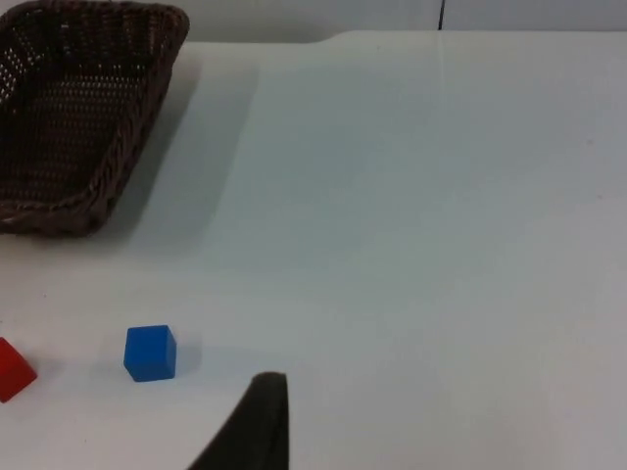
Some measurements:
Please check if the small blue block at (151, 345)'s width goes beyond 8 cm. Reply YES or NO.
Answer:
NO
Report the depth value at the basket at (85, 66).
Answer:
It's roughly 65.4 cm from the lens.
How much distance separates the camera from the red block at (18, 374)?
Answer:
Estimated at 42.2 cm.
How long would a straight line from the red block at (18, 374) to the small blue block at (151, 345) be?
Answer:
They're about 9.6 cm apart.
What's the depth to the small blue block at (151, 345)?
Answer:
Estimated at 41.9 cm.
